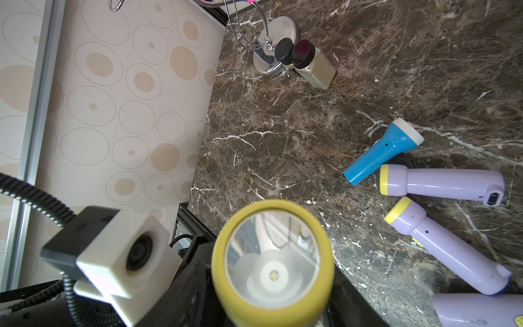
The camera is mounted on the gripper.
<question>Are the gripper fingertips closer than 19 inches to the blue flashlight? True or false?</question>
<answer>true</answer>
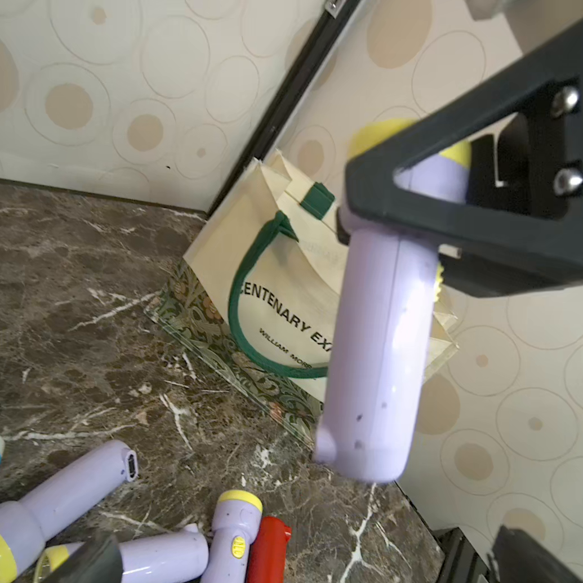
<question>Are the gripper fingertips closer than 7 inches to the nearby cream tote bag at (216, 268)? True or false?</question>
<answer>false</answer>
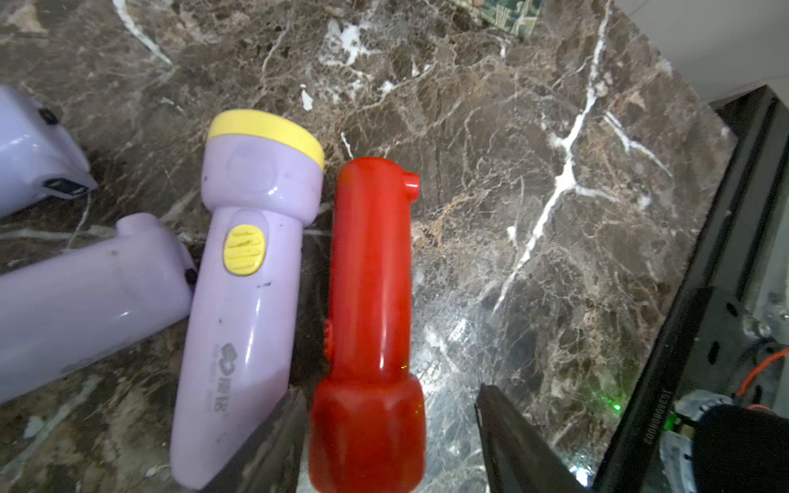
<question>Are the gripper fingertips closer than 0.9 inches to the red flashlight at (371, 277)? True or false?</question>
<answer>false</answer>
